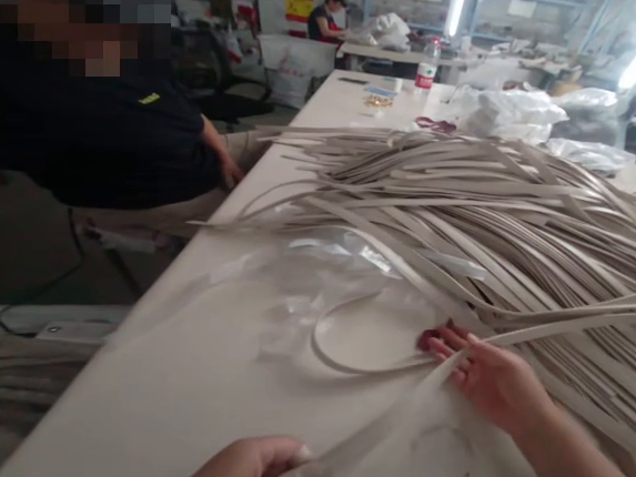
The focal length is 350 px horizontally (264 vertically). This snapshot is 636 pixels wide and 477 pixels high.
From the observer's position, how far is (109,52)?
2.180 ft

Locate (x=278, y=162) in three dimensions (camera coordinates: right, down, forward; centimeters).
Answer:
(-8.7, -25.2, 91.5)

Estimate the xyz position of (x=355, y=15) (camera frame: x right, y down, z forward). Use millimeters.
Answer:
(739, -5666, 6634)

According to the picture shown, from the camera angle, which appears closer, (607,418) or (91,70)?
(607,418)

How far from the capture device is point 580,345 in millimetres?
373

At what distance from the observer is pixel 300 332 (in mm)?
447

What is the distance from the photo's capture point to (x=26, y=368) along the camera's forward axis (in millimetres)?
845

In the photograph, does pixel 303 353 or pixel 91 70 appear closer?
pixel 303 353

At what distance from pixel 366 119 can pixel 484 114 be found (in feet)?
1.48

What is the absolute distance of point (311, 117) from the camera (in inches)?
48.45

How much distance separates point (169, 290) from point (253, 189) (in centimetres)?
34.0

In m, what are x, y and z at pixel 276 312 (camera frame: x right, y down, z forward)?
(-0.048, 0.127, 0.477)

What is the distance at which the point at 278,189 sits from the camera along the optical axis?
0.68 metres

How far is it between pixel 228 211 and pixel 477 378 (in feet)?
1.78

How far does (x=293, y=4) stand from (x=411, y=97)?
22.016 ft

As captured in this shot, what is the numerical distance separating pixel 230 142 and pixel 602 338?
118.5 centimetres

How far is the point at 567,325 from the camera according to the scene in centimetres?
38.9

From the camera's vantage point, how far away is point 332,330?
0.45 m

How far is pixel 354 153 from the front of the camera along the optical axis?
3.089 ft

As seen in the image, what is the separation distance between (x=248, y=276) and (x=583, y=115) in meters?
1.30
